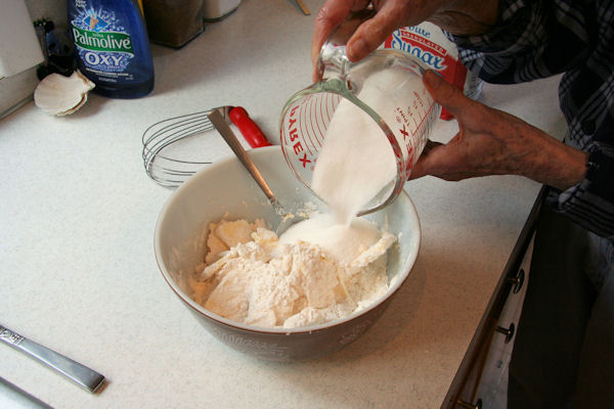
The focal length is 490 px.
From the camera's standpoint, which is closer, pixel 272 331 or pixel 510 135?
pixel 272 331

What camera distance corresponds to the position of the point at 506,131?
644 millimetres

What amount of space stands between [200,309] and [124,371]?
0.16 meters

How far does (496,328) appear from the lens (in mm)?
875

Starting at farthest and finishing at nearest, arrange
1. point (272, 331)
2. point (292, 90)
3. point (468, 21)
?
point (292, 90), point (468, 21), point (272, 331)

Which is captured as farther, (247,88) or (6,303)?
(247,88)

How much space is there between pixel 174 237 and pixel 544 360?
72 centimetres

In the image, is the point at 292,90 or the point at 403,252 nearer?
the point at 403,252

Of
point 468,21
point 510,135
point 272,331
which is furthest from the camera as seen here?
point 468,21

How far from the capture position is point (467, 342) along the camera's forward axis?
655 mm

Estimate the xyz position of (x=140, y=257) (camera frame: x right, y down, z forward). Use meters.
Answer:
(-0.25, 0.08, 0.74)

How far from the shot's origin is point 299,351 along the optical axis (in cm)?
56

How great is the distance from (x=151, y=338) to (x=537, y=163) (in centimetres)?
56

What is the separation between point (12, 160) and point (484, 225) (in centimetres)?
83

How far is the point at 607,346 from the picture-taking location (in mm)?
813

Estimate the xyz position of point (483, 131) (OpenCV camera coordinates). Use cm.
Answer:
(23, -10, 65)

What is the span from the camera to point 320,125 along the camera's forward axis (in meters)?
0.68

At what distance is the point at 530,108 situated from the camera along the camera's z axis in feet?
3.41

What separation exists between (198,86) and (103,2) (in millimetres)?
244

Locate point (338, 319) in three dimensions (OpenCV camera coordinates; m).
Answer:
(0.03, 0.12, 0.54)

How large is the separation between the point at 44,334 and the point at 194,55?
0.75 m

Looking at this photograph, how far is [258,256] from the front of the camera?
68cm

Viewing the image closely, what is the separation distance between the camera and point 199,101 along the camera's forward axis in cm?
103
